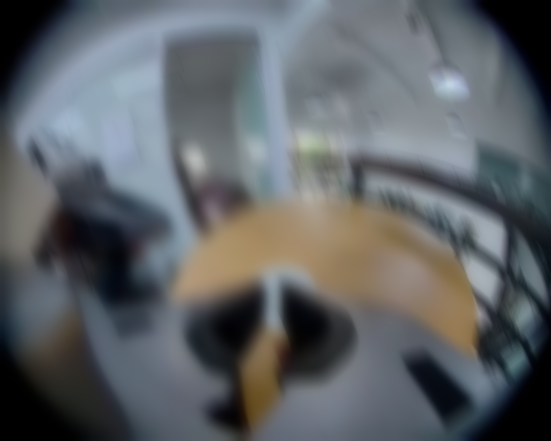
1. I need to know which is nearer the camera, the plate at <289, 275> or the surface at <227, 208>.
the plate at <289, 275>
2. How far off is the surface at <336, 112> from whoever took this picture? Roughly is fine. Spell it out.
three hundred thirty-five centimetres
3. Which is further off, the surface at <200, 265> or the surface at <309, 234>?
the surface at <309, 234>
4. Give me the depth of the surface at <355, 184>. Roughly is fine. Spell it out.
seventy-four centimetres
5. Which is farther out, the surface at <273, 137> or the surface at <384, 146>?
the surface at <384, 146>
